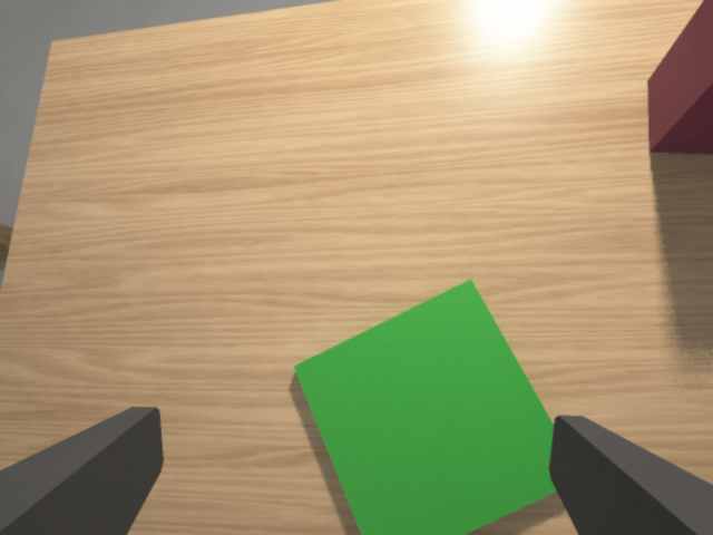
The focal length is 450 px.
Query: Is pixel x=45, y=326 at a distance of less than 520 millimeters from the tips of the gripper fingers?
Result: yep
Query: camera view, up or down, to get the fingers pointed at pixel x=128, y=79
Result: up
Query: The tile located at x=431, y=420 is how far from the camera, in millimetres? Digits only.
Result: 205
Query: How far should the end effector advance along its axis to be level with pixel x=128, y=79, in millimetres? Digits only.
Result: 221
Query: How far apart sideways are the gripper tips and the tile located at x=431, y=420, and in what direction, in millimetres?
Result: right 33
